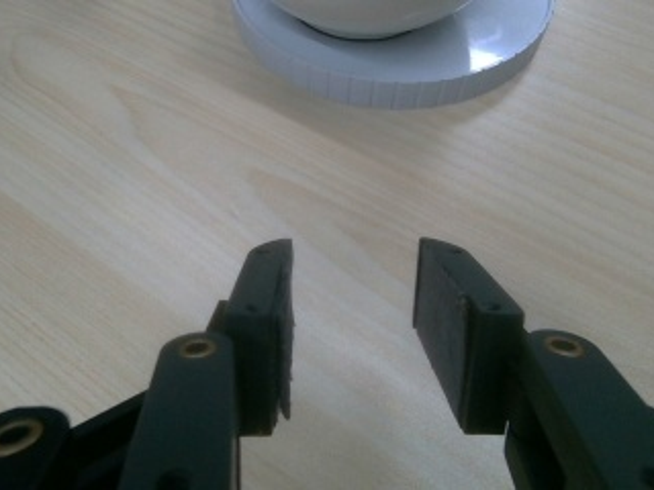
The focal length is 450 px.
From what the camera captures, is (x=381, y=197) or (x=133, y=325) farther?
(x=381, y=197)

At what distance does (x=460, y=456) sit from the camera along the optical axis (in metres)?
0.14

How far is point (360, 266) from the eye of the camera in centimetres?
17.0

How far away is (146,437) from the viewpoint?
51 mm

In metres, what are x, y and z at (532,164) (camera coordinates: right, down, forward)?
(0.089, -0.035, 0.194)

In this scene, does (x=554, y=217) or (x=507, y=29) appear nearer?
(x=554, y=217)

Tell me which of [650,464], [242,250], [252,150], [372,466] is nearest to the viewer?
[650,464]

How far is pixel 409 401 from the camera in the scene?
0.483 ft

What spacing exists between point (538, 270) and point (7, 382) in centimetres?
19.4

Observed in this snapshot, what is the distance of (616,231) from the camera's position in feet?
0.59

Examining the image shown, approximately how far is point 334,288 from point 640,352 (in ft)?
0.36

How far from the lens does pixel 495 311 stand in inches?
2.94

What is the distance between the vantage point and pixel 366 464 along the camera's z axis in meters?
0.14

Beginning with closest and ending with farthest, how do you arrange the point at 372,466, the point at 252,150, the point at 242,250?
the point at 372,466, the point at 242,250, the point at 252,150

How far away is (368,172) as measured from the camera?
19.0 centimetres

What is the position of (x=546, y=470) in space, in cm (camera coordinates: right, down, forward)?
(3.2, 3.3, 6.6)

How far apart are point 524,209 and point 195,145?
0.467 feet

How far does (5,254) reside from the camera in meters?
0.17

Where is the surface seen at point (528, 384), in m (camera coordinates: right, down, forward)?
(0.031, 0.021, 0.068)

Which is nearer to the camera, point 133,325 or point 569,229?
point 133,325

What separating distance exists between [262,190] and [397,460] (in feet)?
0.37

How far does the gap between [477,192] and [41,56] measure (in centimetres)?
22.3

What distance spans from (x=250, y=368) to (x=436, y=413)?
9.3cm
